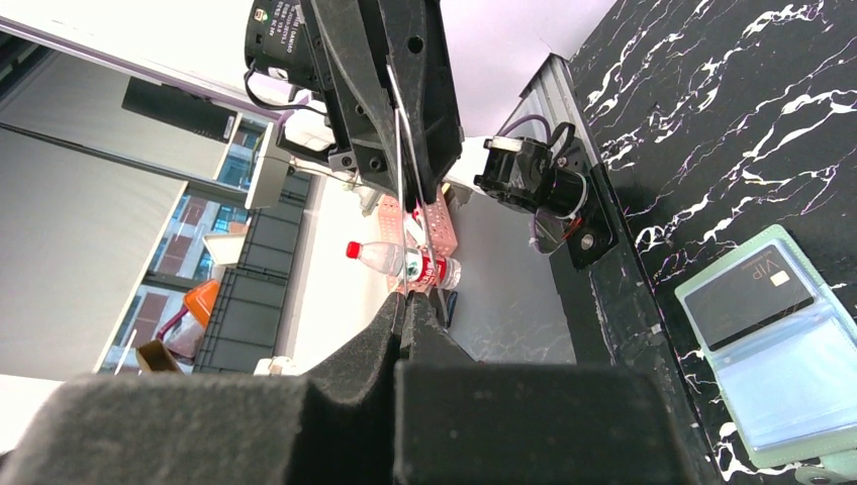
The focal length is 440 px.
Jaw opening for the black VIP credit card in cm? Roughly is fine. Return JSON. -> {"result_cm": 5}
